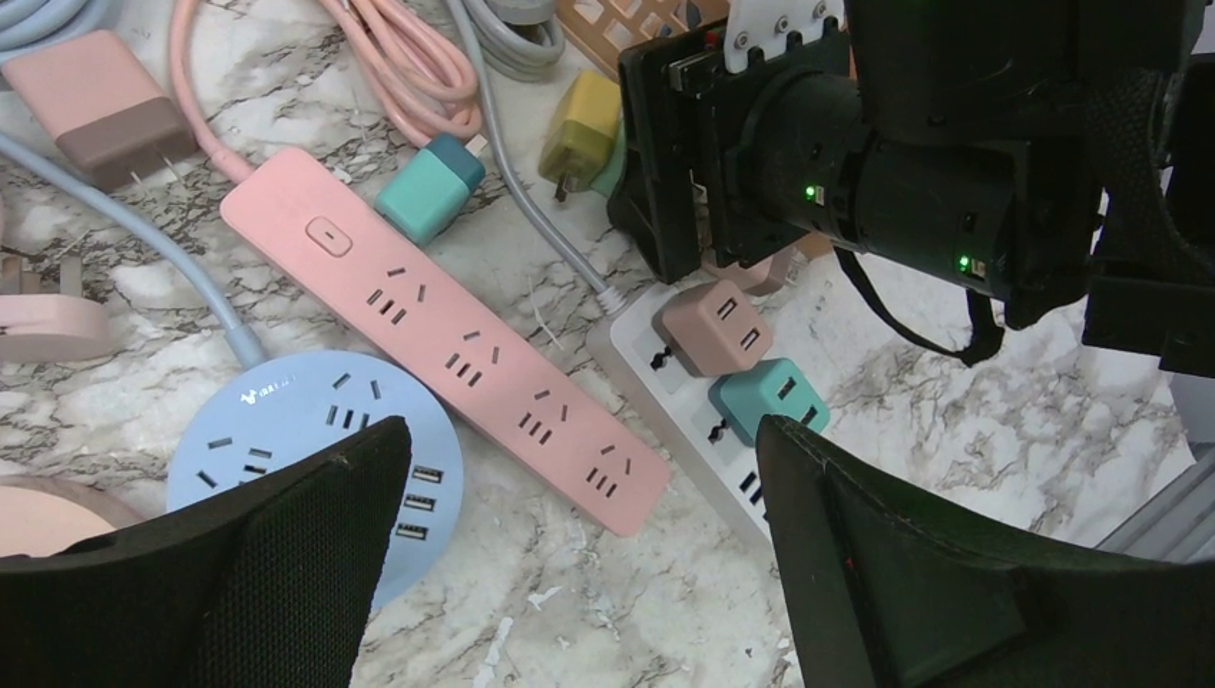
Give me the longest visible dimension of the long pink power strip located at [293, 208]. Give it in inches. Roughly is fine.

approx. 9 inches

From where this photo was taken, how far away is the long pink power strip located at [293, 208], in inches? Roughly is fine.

approx. 10 inches

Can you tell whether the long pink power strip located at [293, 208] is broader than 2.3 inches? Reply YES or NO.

NO

